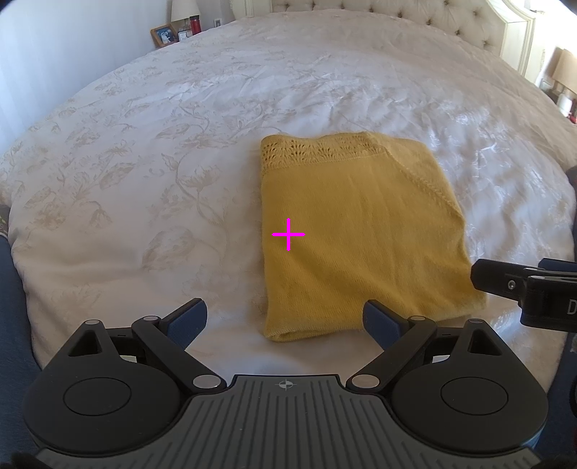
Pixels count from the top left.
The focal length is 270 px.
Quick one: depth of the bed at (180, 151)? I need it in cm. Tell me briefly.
The camera is 35.6 cm from the bed at (180, 151).
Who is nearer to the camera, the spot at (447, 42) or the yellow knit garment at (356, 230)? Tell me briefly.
Should be the yellow knit garment at (356, 230).
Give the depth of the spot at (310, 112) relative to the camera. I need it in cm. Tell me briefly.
Roughly 42.1 cm.
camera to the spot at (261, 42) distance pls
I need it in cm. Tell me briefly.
It's roughly 75.8 cm from the lens.
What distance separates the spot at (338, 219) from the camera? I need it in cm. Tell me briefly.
24.8 cm from the camera.
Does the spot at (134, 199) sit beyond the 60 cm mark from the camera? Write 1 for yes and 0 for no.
0
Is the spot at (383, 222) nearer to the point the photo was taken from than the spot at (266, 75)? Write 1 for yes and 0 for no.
1
